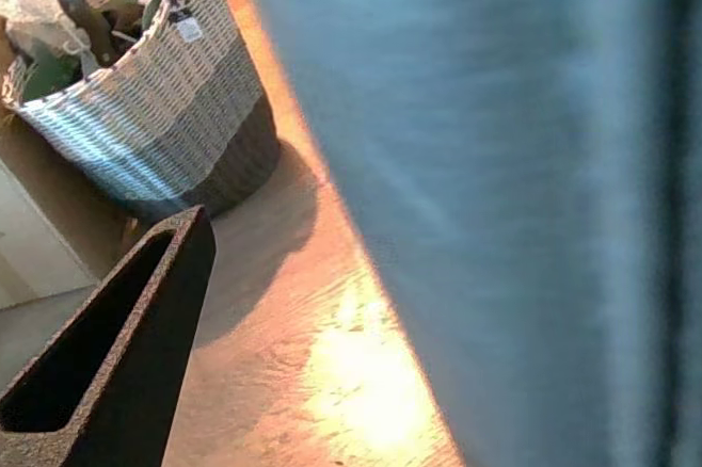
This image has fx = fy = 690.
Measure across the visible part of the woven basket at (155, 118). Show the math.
True span ≈ 36.9 cm
Edge pixels: (70, 160), (255, 70)
Span in pixels = sqrt((255 - 70)^2 + (160 - 70)^2) = 206 px
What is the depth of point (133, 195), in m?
1.16
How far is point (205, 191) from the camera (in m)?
1.20
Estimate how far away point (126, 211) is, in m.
1.26
